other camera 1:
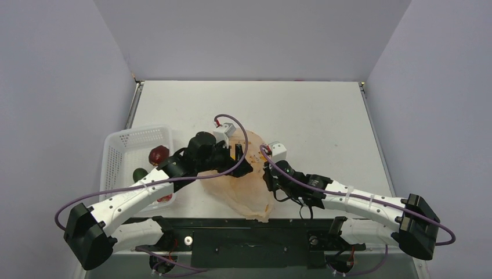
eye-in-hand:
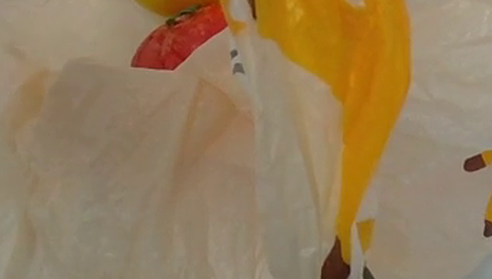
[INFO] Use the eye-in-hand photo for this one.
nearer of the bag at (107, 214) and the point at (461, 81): the point at (461, 81)
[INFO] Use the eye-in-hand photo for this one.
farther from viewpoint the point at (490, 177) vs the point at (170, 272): the point at (170, 272)
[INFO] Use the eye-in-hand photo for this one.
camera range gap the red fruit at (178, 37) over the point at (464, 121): 7.2 centimetres
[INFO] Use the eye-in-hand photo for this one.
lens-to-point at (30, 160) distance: 25.5 centimetres
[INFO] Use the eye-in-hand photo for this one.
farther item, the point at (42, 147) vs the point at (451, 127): the point at (42, 147)
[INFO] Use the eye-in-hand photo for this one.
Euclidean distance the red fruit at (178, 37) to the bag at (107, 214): 7.0 centimetres
